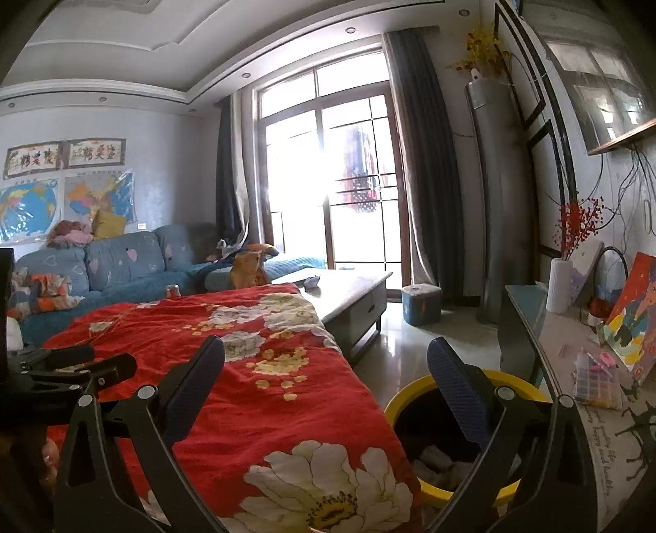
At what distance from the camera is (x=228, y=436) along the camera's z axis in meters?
0.207

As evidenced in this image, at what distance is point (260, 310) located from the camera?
1.989ft

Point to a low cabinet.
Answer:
(574, 349)

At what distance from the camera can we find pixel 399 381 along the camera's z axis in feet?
3.674

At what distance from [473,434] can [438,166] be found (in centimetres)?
201.0

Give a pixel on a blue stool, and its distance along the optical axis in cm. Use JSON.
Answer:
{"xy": [422, 304], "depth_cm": 167.0}

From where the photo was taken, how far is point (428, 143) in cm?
166.8

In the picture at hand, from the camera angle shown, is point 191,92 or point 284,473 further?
point 191,92

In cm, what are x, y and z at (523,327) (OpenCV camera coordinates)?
(67.4, 19.4, 64.5)

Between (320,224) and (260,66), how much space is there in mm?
2021

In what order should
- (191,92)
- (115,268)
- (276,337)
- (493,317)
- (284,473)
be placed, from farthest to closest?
(191,92) → (115,268) → (493,317) → (276,337) → (284,473)

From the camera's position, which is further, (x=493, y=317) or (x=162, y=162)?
(x=162, y=162)

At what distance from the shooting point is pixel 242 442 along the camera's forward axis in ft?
0.653

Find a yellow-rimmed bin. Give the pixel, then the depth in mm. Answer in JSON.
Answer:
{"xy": [404, 400], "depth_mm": 335}

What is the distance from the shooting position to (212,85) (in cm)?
220.3

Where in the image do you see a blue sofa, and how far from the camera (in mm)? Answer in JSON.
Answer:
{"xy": [119, 263], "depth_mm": 1914}

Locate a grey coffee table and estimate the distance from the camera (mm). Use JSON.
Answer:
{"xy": [353, 295], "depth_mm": 1220}

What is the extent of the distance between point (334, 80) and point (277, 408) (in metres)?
2.985

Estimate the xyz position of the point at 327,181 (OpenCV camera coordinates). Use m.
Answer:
(0.014, -0.925, 2.520)

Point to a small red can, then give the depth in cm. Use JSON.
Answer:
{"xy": [173, 291], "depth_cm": 89.9}

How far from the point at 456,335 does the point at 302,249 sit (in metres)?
1.916

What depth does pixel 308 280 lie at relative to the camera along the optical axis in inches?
54.40

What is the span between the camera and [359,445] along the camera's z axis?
19.2cm
